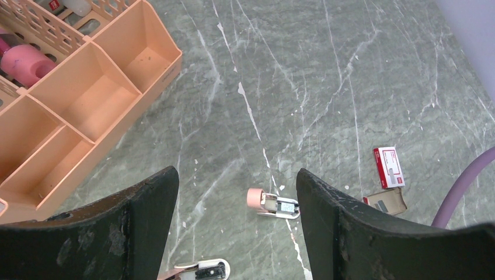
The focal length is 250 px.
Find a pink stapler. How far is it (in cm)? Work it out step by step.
Pixel: (274, 206)
Opposite edges: (269, 216), (276, 195)
Size in pixels = sqrt((276 - 269)**2 + (216 - 195)**2) = 22 px
Actual size ~ 2.9 cm
Distance = focal length * actual size / size in pixels = 250 * 2.9 / 22 = 33.0 cm
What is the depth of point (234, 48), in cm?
42.1
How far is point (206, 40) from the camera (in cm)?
41.0
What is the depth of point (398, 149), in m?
0.455
